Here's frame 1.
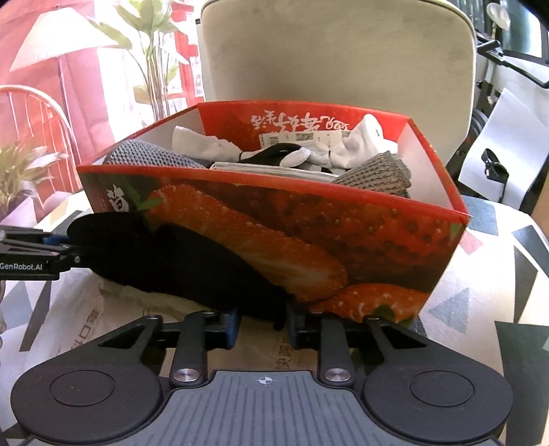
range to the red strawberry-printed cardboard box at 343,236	132 millimeters.
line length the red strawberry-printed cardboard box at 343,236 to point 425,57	298 millimeters.
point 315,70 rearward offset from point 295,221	149 millimeters.
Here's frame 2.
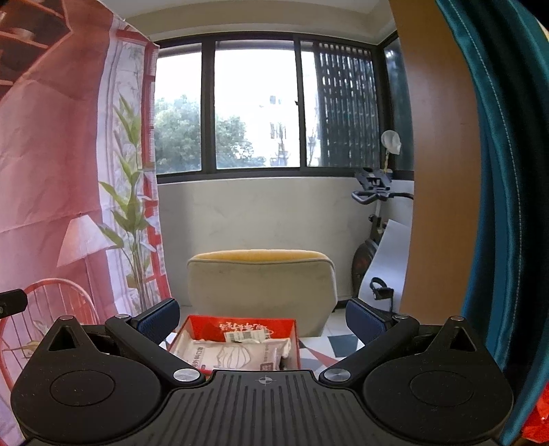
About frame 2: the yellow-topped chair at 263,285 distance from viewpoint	681 millimeters.
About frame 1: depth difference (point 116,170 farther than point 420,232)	56 millimeters.
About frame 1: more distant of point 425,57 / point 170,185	Point 425,57.
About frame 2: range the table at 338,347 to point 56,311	829 millimeters.
